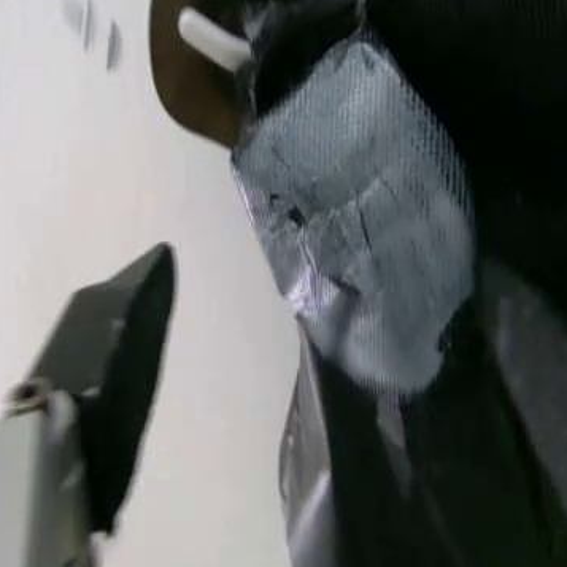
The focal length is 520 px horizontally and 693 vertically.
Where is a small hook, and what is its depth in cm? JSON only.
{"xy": [213, 40], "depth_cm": 14.3}
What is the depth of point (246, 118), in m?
0.141
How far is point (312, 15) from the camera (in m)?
0.131
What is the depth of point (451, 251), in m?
0.123
